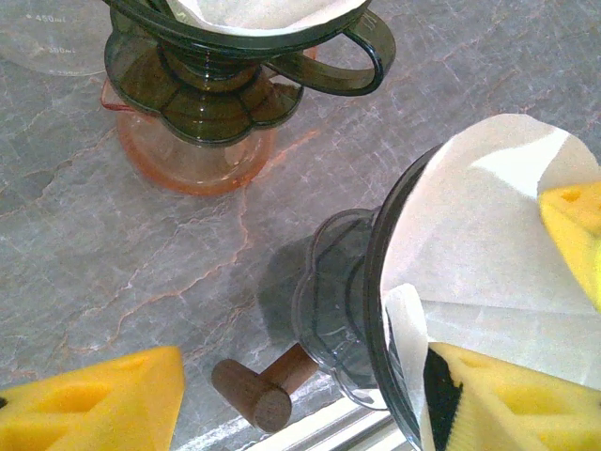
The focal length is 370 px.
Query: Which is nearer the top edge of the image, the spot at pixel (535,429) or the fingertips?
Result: The fingertips.
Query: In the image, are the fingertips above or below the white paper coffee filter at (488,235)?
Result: Below.
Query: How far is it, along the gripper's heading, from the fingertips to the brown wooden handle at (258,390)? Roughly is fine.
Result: 2 inches.
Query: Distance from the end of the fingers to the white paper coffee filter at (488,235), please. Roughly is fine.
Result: 3 inches.
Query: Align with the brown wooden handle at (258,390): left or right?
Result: Left.
